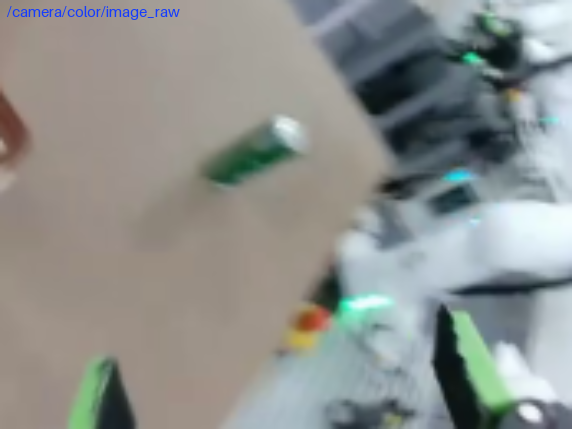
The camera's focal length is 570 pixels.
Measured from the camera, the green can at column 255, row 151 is 66.9 cm away.
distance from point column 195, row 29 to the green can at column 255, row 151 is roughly 26.8 cm
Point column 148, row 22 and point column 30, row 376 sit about 49.9 cm from each other.
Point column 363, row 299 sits 104.2 cm from the camera.
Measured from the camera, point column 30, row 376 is 46.1 cm away.
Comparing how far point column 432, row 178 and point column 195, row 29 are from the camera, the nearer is point column 195, row 29.
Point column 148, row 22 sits 74.0 cm from the camera.
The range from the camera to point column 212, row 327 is 64.6 cm.
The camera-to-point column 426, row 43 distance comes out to 260.4 cm.
